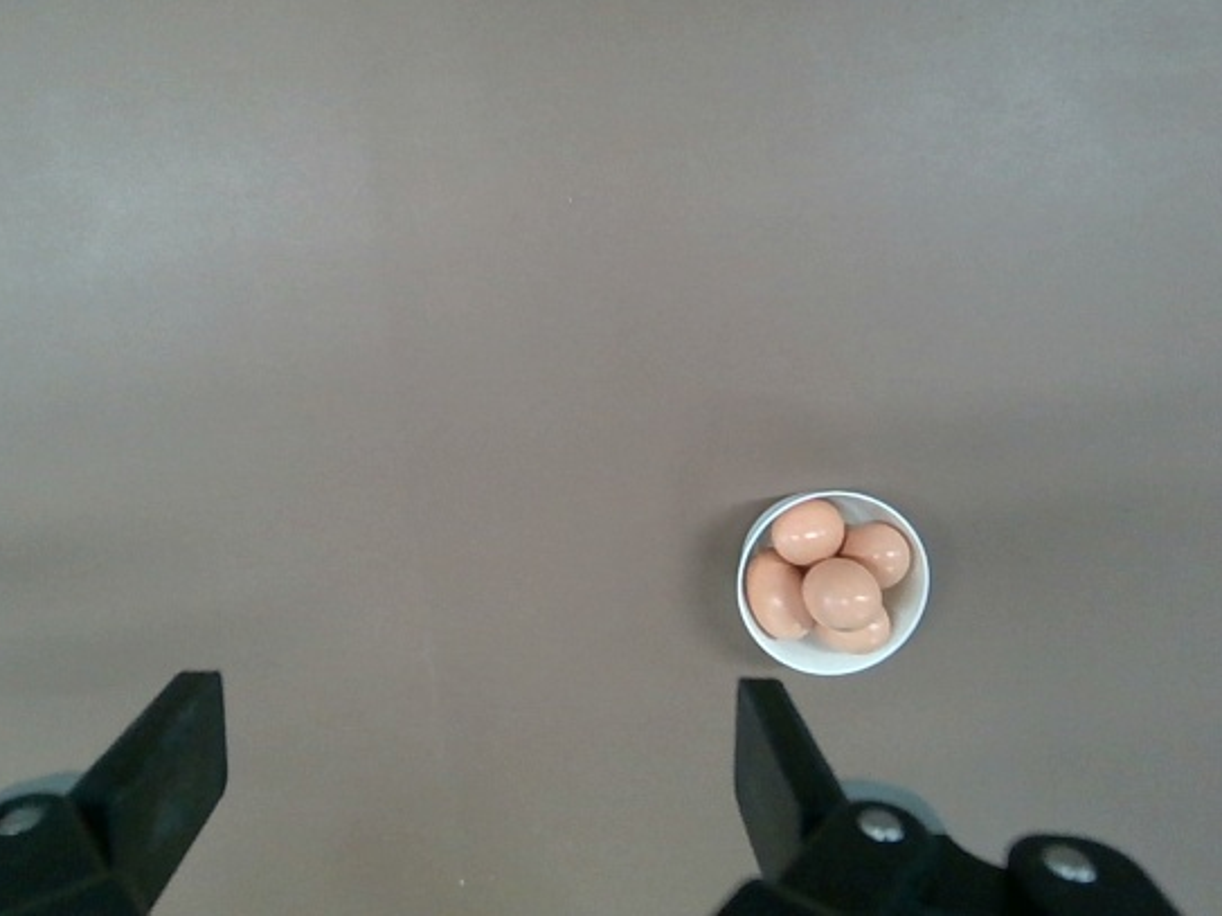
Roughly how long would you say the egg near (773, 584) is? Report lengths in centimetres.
5.3 cm, roughly.

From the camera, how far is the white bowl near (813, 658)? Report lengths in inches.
Around 21.3 in.

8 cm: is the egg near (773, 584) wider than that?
No.

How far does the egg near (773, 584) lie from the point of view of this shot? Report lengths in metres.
Roughly 0.540 m.

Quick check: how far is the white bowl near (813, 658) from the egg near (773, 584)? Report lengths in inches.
Close to 2.1 in.

